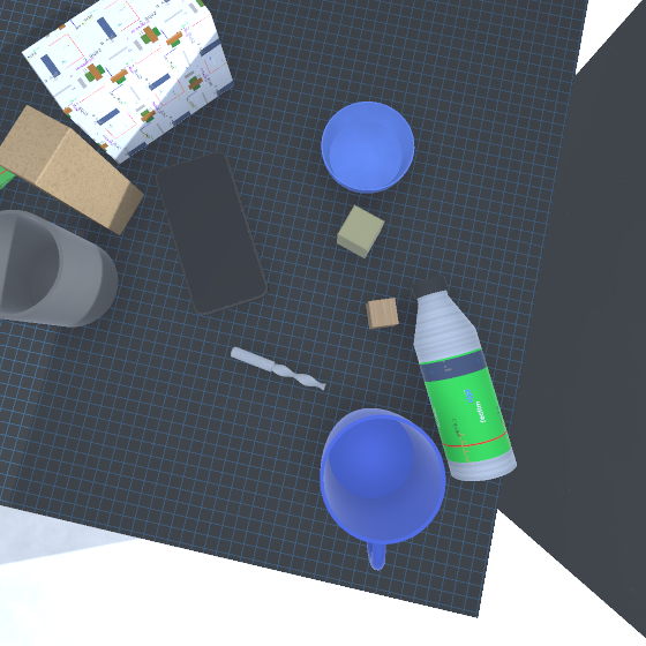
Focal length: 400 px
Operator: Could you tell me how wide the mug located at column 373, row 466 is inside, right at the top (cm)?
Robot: 8.5
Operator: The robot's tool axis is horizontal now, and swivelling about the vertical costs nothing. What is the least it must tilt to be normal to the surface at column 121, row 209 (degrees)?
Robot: 0
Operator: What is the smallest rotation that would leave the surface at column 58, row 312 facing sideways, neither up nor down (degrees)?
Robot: 0
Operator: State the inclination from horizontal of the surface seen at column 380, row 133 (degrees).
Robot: 0
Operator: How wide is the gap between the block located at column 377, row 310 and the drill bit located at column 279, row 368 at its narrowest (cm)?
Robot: 6.5
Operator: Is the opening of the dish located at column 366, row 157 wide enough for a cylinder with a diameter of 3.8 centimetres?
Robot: yes
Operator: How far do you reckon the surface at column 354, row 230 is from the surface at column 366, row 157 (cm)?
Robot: 8.7
